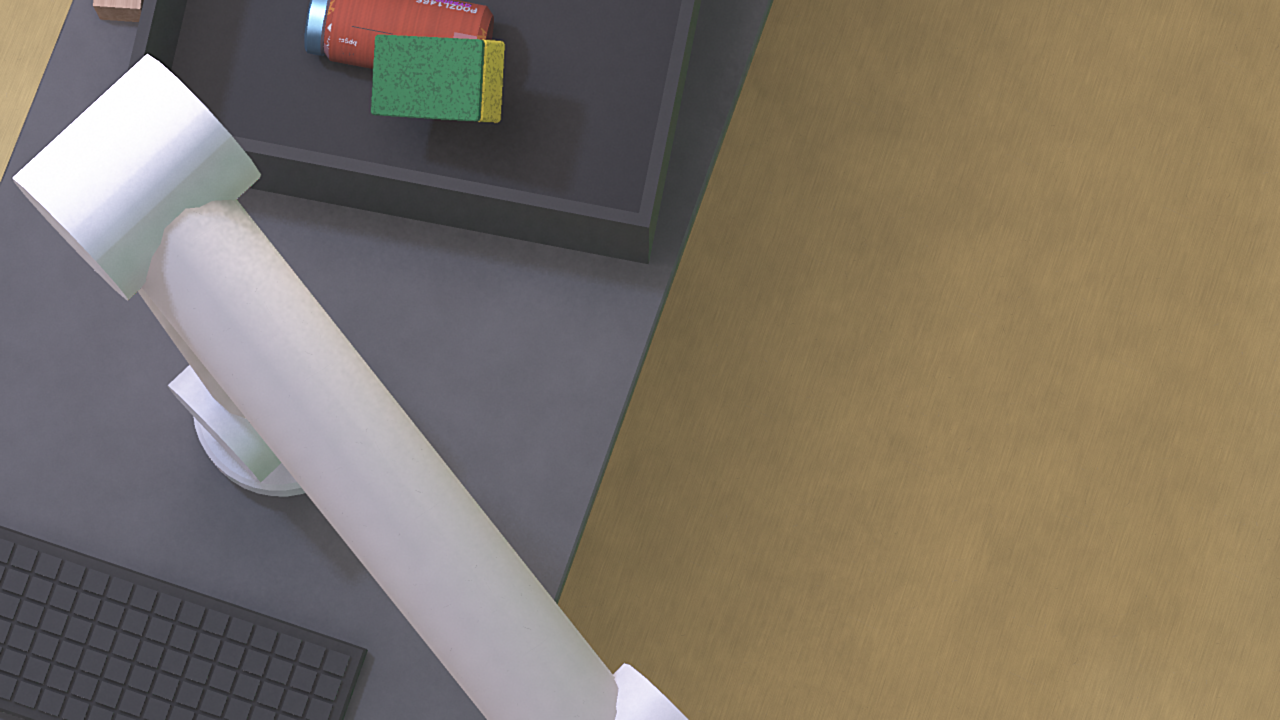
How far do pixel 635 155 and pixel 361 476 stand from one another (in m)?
0.697

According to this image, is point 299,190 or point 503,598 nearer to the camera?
point 503,598

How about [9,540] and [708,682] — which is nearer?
[9,540]

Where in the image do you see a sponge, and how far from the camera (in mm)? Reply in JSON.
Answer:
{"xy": [437, 78], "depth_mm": 2616}

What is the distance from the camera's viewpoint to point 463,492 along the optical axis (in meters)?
2.108

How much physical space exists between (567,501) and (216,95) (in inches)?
16.41

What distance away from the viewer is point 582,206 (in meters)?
2.588

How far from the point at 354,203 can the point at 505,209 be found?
0.142m

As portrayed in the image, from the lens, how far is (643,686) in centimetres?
211.9

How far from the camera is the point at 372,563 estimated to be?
82.61 inches

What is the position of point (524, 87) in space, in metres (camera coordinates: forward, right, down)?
(2.727, -0.089, -0.210)

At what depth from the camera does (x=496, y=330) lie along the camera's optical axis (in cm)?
269.2

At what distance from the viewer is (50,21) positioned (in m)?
3.423

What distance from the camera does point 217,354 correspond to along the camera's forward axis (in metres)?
2.072

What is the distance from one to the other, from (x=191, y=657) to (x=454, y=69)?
0.478 metres

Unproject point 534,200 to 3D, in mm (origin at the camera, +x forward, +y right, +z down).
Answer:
(2588, -77, -117)

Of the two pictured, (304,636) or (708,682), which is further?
(708,682)

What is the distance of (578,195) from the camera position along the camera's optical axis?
2710mm
